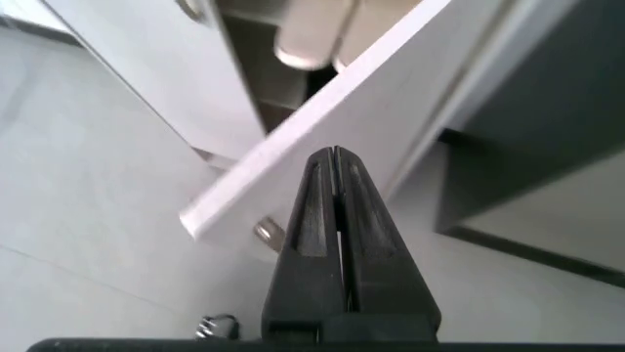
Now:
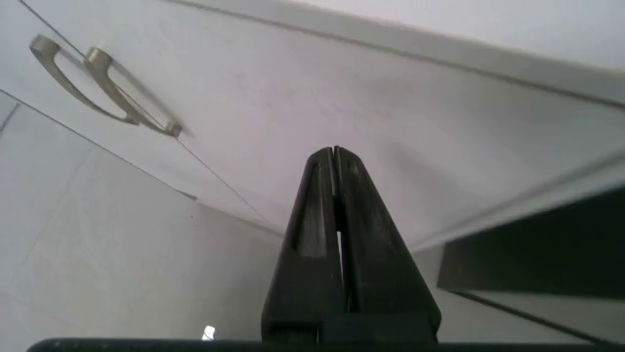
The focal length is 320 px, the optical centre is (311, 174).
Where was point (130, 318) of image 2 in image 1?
[145, 270]
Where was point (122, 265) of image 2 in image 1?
[135, 222]
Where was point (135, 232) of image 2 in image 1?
[146, 192]
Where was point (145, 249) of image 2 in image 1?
[157, 207]
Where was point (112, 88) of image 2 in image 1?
out of view
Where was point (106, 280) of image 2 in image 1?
[121, 236]
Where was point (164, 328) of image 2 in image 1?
[178, 277]
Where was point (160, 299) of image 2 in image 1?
[173, 252]
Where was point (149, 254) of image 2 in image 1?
[161, 212]
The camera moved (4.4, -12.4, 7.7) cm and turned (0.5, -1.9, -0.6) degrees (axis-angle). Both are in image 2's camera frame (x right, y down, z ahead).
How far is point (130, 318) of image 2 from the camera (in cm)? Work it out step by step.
Match in image 1: (145, 270)
Lens distortion: small
Without the rotation = (145, 270) rotated by (-0.5, 1.9, 0.6) degrees = (157, 270)
Disparity in y = 270 - 318 = -48 px
Pixels from centre = 270 - 174 = 96 px
Depth = (focal length × move down - pixels from centre × move ahead) / disparity = (320 × (-12.4) - 96 × 7.7) / (-48) = (-3968 - 739.2) / (-48) = -4707.2 / (-48) = 98.1 cm
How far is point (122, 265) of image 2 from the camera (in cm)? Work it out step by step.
Match in image 1: (135, 222)
Lens distortion: small
Without the rotation = (135, 222) rotated by (-0.5, 1.9, 0.6) degrees = (148, 222)
Disparity in y = 222 - 265 = -43 px
Pixels from centre = 222 - 174 = 48 px
Depth = (focal length × move down - pixels from centre × move ahead) / disparity = (320 × (-12.4) - 48 × 7.7) / (-43) = (-3968 - 369.6) / (-43) = -4337.6 / (-43) = 100.9 cm
